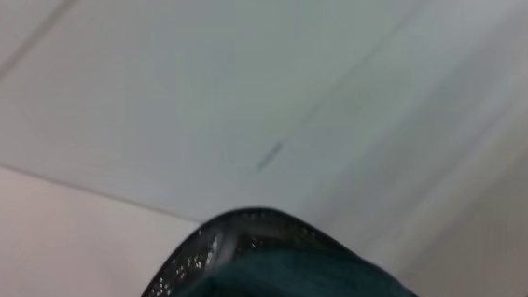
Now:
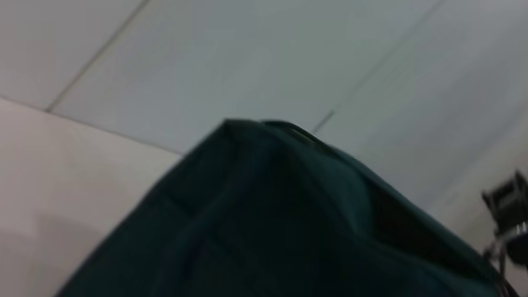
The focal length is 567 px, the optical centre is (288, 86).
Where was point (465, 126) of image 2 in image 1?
[415, 160]
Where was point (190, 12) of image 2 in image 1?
[120, 30]
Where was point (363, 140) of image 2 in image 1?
[311, 175]
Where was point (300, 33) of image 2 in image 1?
[250, 58]
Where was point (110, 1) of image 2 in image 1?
[17, 11]
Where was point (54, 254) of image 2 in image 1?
out of view
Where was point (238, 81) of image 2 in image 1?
[175, 111]
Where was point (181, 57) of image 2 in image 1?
[107, 82]
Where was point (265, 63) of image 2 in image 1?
[208, 92]
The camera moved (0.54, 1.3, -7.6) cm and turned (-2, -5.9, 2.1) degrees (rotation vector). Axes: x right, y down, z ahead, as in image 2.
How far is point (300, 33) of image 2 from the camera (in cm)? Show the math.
Match in image 1: (250, 58)
Lens distortion: small
With the camera's turn undone = (250, 58) rotated by (2, 5.9, -2.1) degrees = (307, 39)
Shift in x = 307 - 300 = 7 px, too small to triangulate
Depth by eye ≈ 63.9 cm
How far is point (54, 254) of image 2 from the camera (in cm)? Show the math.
Match in image 1: out of view, so can't triangulate
Depth by eye ≈ 36.8 cm
